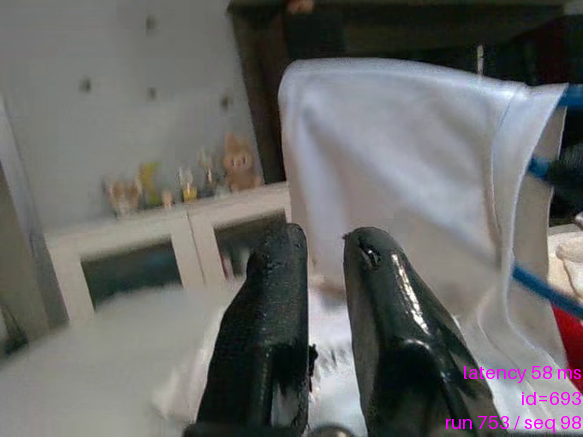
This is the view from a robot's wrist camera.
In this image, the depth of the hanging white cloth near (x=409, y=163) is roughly 225 mm.
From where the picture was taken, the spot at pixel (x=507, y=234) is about 182 mm away.
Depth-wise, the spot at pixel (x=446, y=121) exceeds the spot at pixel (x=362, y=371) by 139 mm.
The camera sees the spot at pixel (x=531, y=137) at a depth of 170 mm.
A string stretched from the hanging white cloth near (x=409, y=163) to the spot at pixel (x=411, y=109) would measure 33 mm.
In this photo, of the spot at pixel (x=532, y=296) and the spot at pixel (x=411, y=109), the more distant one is the spot at pixel (x=411, y=109).
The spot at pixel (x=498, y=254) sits 190 mm from the camera.
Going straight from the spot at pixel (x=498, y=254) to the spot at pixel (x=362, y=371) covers 152 mm.
